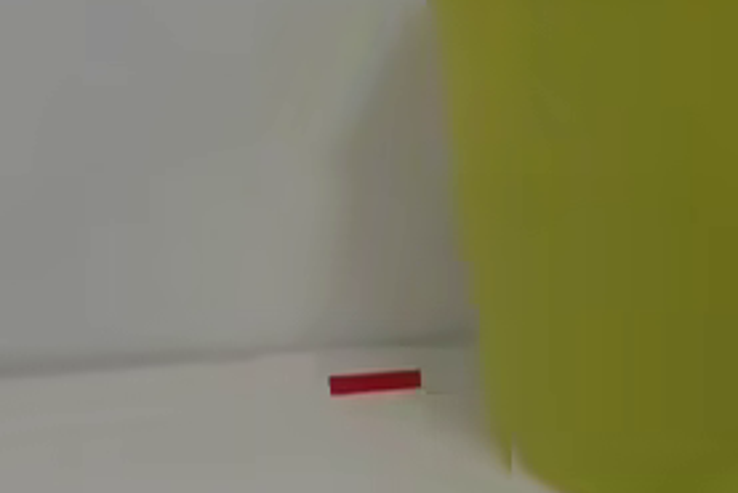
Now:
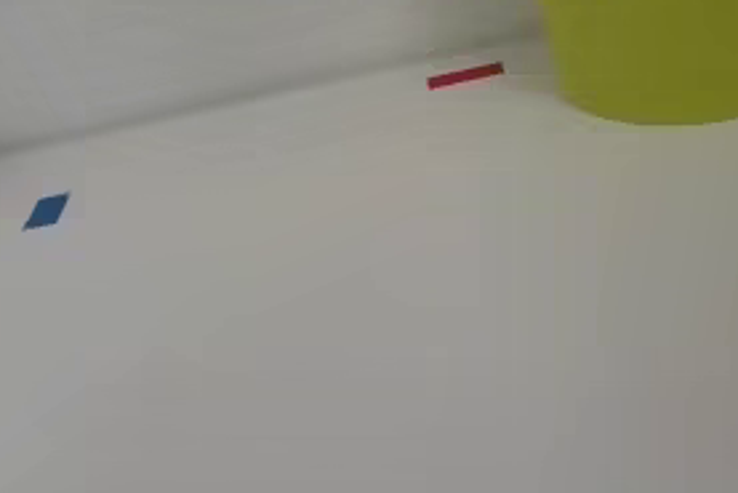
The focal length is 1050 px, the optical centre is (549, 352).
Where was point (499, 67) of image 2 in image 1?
[417, 378]
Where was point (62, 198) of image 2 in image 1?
out of view
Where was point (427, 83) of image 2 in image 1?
[329, 385]
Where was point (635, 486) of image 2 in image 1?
out of view
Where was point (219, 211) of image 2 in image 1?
out of view
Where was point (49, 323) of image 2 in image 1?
out of view
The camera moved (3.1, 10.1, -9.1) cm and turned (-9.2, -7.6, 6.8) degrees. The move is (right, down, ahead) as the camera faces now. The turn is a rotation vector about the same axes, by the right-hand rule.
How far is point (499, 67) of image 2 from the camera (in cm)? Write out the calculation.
Same point in image 1: (417, 378)
Lens distortion: small
Without the rotation = (417, 378) rotated by (9.2, 7.6, -6.8) degrees = (550, 216)
Disparity in y = 216 − 67 = 149 px
Pixels from centre = 216 − 352 = -136 px
Depth = (focal length × move down − pixels from centre × move ahead) ÷ disparity = (1050 × 10.1 − (-136) × (-9.1)) ÷ 149 = (10605 − 1237.6) ÷ 149 = 9367.4 ÷ 149 = 62.9 cm
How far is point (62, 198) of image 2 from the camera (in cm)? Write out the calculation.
Same point in image 1: out of view, so can't triangulate
Depth by eye ≈ 58.2 cm
